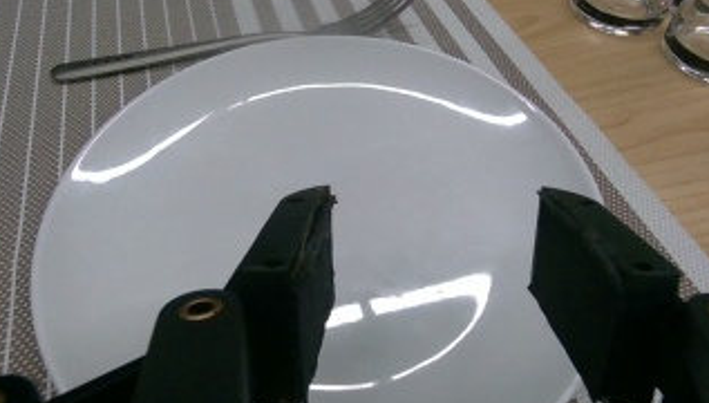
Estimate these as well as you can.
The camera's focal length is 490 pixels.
what is distance of the spot at pixel 238,162 to the camera
A rough figure will do.
Answer:
around 208 mm
Tell me how far into the scene the spot at pixel 253,310 sits, measured from the camera. A rough figure will do.
Answer:
around 74 mm
Determine the distance from the spot at pixel 622,70 to the spot at pixel 640,307. A rough figure will do.
Answer:
around 233 mm
